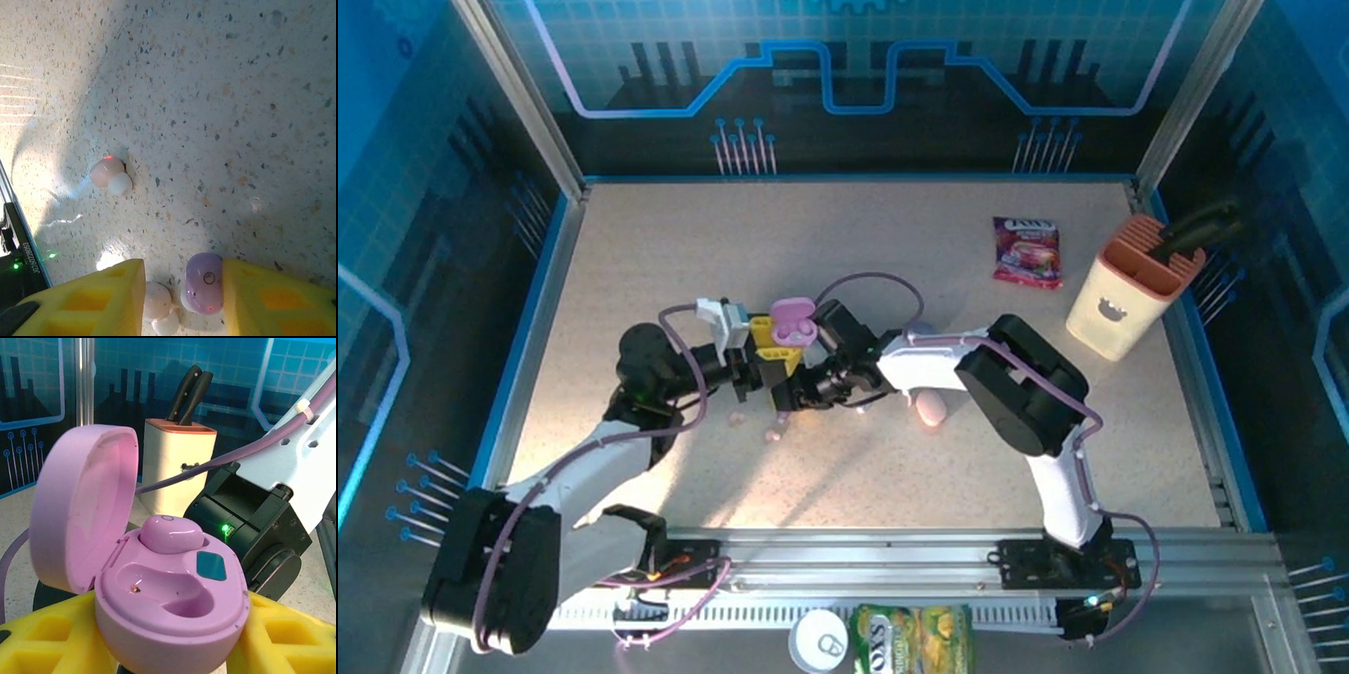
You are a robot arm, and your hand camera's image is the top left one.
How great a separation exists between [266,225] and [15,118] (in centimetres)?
31.0

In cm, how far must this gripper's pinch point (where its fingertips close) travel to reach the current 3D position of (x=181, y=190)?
3.5

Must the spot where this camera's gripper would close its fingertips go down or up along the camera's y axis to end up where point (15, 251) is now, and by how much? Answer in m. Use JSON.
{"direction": "down", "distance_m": 0.060}

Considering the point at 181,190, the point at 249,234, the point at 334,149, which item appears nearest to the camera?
the point at 334,149

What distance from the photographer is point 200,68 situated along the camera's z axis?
0.102 meters

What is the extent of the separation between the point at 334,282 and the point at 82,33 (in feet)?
0.591

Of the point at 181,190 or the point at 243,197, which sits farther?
the point at 181,190

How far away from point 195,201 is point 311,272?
4.8cm

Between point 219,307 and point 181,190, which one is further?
point 181,190

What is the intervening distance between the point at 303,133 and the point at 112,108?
105 mm

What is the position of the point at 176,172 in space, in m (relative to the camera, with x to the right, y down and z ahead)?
(0.004, 0.002, 0.118)

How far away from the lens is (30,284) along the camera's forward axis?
11.53 inches

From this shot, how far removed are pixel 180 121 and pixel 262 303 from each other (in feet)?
0.242

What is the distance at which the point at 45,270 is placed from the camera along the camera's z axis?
0.941 feet

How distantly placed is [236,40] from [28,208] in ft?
0.970

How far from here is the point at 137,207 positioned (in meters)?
0.143

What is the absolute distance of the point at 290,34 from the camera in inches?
2.98

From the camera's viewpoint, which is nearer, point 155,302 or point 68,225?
point 155,302

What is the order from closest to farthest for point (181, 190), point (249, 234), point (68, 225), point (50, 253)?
1. point (249, 234)
2. point (181, 190)
3. point (68, 225)
4. point (50, 253)

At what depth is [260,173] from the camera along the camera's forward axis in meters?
0.087

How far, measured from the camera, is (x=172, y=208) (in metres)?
0.122

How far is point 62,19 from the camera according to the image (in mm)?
191

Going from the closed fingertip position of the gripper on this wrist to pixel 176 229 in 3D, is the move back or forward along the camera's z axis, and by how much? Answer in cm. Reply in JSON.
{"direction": "forward", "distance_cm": 2.9}

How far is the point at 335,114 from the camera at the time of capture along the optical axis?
0.069 metres

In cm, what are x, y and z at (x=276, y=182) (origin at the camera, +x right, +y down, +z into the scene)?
(3.3, 0.4, 8.3)

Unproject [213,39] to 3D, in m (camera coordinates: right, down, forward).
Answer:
(0.016, -0.046, 0.096)

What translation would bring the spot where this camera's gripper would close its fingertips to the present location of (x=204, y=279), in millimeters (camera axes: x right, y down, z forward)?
(8, 4, 3)
